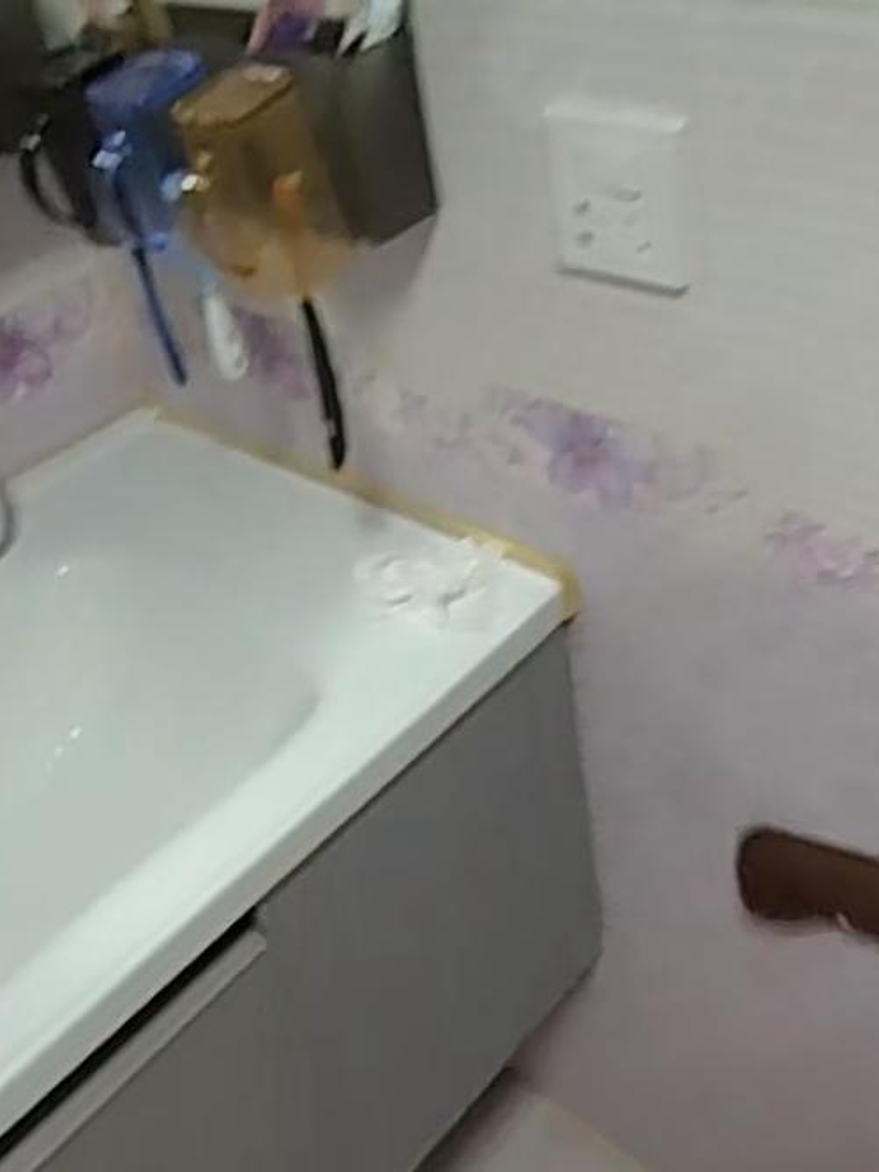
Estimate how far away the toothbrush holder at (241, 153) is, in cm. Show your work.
Edges: (25, 190), (426, 129)
True span ~ 24.1 cm
Span in the image = sqrt((426 - 25)**2 + (190 - 129)**2) = 406 px
Focal length ~ 1230 px
Depth = focal length * true span / span in the image = 1230 * 24.1 / 406 = 73.0 cm
